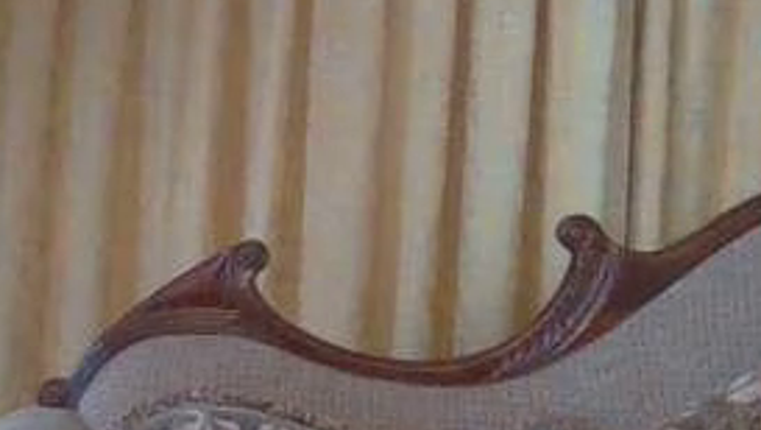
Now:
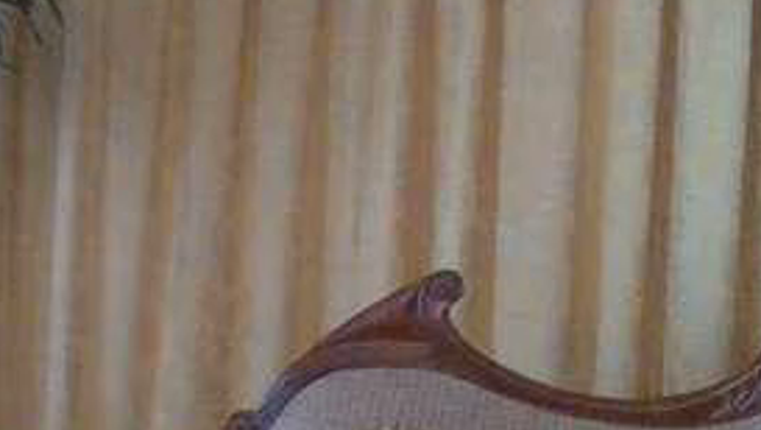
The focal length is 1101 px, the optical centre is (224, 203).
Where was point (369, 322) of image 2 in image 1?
[179, 291]
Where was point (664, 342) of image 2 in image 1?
[454, 307]
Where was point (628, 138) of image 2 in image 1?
[425, 117]
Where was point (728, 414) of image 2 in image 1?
[507, 373]
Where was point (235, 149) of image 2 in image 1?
[51, 122]
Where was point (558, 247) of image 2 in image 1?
[360, 219]
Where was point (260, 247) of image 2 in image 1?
[75, 219]
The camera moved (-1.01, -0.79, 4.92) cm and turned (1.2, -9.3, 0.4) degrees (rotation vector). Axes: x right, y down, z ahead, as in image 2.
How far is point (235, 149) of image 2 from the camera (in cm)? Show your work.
Same point in image 1: (51, 122)
Lens distortion: small
With the camera's turn undone = (51, 122) rotated by (-1.2, 9.3, -0.4) degrees = (231, 147)
Disparity in x = 231 - 235 = -4 px, too small to triangulate
Depth ~ 240.9 cm
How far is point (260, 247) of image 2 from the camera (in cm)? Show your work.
Same point in image 1: (75, 219)
Lens distortion: small
With the camera's turn undone = (75, 219) rotated by (-1.2, 9.3, -0.4) degrees = (255, 242)
Disparity in x = 255 - 260 = -5 px, too small to triangulate
Depth ~ 240.0 cm
